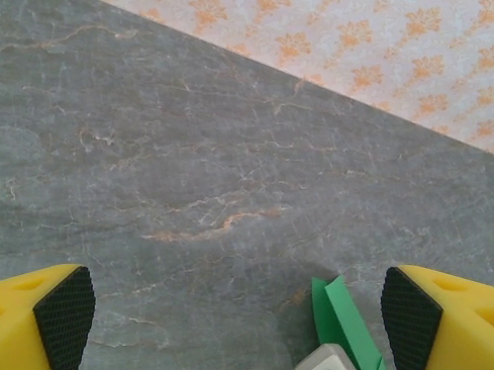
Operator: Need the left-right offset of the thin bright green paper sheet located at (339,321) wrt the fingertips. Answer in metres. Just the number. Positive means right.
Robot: 0.110
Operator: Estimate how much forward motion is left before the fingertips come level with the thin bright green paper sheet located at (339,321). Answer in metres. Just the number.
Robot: 0.227
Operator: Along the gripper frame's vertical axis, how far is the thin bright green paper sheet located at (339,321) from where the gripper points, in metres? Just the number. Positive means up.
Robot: -0.291
